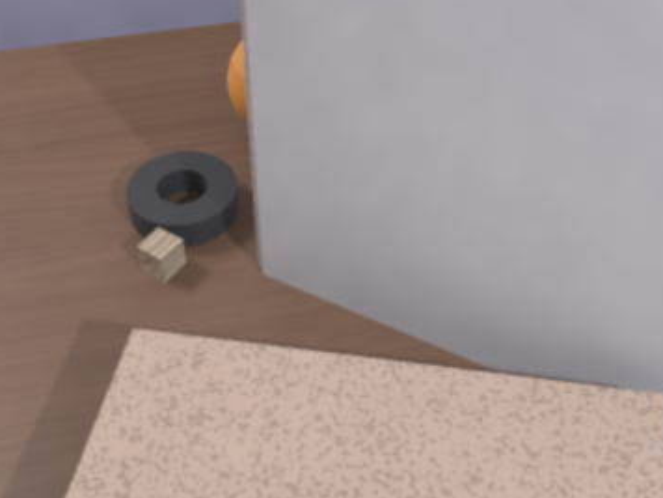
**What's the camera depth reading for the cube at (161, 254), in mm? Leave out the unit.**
538

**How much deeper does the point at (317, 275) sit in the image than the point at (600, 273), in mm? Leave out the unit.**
105

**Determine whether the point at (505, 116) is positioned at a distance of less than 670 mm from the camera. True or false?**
true

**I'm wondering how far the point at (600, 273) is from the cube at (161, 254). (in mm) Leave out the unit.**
248

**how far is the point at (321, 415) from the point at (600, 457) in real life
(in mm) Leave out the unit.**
124

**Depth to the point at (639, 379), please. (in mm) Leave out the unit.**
456

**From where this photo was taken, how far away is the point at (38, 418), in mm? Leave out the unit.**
485

